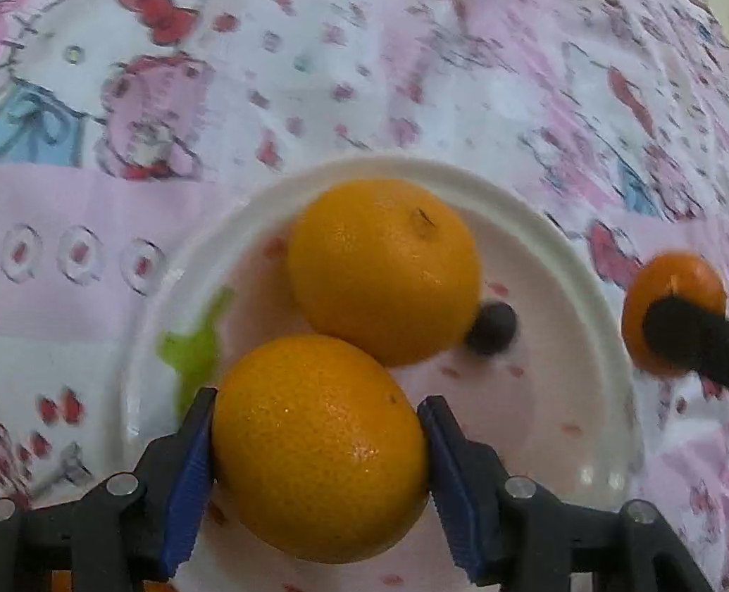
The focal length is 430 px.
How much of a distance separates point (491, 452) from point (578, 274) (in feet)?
0.383

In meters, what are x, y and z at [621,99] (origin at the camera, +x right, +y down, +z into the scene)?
(0.194, -0.142, 0.256)

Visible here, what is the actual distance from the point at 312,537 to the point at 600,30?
394mm

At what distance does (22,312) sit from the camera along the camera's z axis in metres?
0.105

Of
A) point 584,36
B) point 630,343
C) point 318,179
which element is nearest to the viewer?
point 630,343

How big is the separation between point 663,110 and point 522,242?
0.245 metres

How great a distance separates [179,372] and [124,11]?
164mm

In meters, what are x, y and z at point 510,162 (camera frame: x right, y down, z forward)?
(0.073, -0.065, 0.200)

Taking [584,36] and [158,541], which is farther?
[584,36]

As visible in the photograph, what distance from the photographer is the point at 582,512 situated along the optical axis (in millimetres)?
74

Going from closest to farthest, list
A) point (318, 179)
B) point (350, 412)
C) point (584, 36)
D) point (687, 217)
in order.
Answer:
point (350, 412), point (318, 179), point (687, 217), point (584, 36)

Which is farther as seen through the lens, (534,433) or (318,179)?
(534,433)

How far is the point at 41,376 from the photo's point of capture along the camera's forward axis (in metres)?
0.105

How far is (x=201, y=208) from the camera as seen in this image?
0.143 meters

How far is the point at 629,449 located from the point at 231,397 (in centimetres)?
16.7

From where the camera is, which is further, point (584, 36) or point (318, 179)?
point (584, 36)

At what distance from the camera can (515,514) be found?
0.073 meters

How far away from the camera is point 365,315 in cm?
12.1

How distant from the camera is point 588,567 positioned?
0.066 m

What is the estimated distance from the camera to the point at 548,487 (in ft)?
0.538

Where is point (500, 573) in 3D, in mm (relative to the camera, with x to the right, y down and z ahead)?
(26, 51, 66)

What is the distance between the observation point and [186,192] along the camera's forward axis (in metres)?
0.141

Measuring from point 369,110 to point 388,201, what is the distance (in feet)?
0.233
